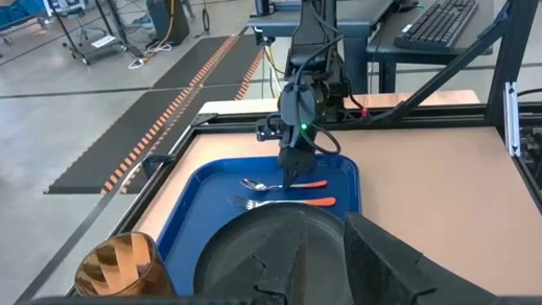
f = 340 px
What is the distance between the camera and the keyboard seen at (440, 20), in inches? Its depth is about 41.8 in.
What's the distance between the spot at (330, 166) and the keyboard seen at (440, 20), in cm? The distance is about 70.9 cm.
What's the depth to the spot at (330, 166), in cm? That's 71.0 cm.
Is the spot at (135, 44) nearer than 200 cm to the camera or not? no
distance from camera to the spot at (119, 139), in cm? I'd say 249.0 cm.
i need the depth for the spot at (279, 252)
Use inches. Looks like 2.9 in.
